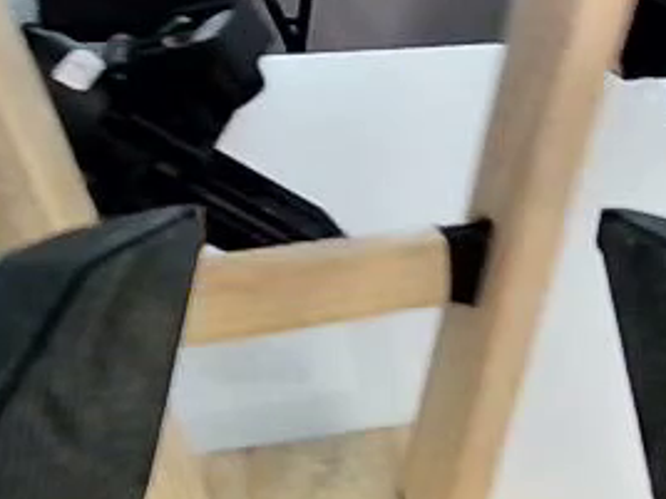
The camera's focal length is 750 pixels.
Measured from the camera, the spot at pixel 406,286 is twenty-two centimetres away.
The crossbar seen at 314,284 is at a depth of twenty-two centimetres.
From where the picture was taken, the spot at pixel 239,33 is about twenty-three centimetres away.
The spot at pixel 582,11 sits seventeen centimetres from the camera.
